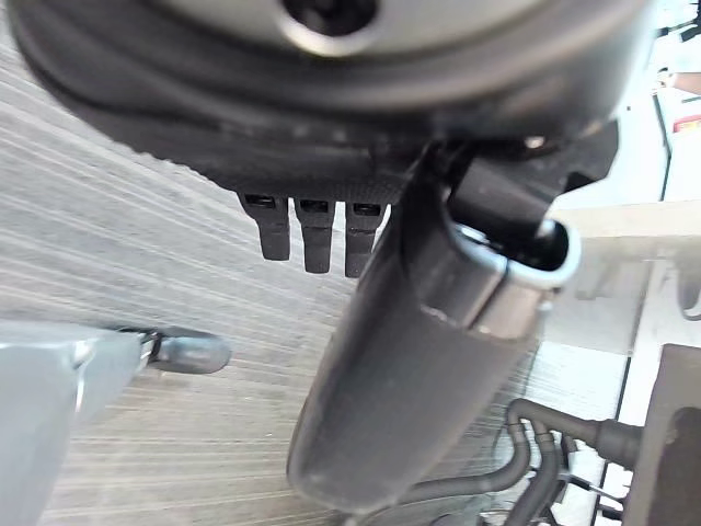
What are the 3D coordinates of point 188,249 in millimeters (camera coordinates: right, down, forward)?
(-312, -46, 592)

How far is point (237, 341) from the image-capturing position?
657 millimetres

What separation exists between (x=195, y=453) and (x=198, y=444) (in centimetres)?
1.7

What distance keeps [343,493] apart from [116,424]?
2.103ft

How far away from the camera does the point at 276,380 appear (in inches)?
28.10

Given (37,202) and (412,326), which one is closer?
(412,326)

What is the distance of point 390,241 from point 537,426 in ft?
3.089

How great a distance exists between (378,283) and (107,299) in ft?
2.023

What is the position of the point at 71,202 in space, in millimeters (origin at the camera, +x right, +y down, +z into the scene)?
(-435, -108, 494)

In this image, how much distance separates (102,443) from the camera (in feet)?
1.766

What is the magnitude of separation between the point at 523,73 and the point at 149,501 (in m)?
0.796

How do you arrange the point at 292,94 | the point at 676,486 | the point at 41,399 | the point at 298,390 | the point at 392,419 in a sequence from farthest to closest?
the point at 298,390 → the point at 676,486 → the point at 41,399 → the point at 392,419 → the point at 292,94

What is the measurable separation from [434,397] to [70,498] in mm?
735

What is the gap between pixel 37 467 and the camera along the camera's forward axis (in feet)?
0.653

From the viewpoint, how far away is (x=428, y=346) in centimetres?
6.0

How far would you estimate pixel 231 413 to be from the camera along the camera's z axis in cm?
66.1

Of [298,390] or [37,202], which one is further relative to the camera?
[298,390]

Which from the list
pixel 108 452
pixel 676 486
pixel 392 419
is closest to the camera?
pixel 392 419

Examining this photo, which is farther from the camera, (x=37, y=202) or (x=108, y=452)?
(x=108, y=452)

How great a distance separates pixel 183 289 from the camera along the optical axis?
0.591 m

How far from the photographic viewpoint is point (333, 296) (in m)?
0.793

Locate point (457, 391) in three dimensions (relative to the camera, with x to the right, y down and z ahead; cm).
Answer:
(1.8, 2.2, 6.4)

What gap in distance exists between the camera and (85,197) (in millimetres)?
504
